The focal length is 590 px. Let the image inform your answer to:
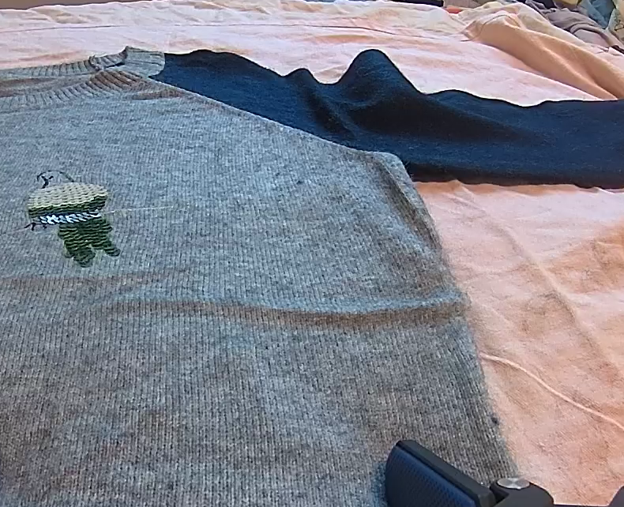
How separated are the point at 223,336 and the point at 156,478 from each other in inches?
2.10

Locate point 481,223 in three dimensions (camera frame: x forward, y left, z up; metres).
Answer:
(0.246, -0.073, 0.014)

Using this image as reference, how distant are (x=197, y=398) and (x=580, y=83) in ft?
1.569

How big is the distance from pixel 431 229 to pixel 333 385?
87mm

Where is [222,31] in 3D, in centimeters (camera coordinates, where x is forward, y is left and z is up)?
(49.4, 7.3, 19.9)

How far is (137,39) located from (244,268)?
1.098ft

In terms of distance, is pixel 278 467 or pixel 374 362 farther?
pixel 374 362

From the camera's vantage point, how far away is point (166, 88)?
0.345 m

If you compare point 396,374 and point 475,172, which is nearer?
point 396,374

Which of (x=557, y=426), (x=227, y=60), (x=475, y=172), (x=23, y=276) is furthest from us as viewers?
(x=227, y=60)

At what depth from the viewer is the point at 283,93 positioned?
35.2 cm

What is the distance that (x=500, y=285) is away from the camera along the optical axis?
21.2 centimetres

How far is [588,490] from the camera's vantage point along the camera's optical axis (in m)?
0.140

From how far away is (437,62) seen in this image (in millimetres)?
470

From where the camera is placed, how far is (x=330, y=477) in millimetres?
134

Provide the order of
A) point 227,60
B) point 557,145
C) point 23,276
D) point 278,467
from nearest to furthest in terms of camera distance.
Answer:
point 278,467, point 23,276, point 557,145, point 227,60

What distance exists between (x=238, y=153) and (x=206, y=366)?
14.0cm

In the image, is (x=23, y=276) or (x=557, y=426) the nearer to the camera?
(x=557, y=426)

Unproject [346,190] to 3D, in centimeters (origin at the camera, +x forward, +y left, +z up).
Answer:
(25.0, -1.5, 2.7)

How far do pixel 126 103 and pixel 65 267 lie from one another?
0.166m

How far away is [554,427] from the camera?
158 mm

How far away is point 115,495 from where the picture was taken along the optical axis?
0.395 feet

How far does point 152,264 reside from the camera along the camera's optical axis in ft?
0.644
